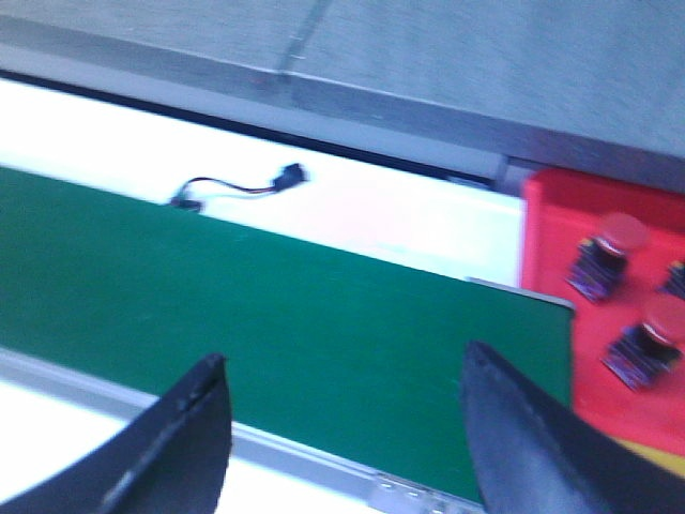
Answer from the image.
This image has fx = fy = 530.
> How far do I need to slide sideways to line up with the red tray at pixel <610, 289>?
For the red tray at pixel <610, 289>: 8.8 inches to the right.
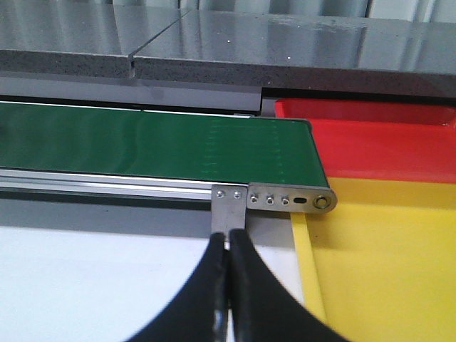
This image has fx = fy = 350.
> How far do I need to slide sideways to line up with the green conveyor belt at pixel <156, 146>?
For the green conveyor belt at pixel <156, 146>: 3.1 inches to the left.
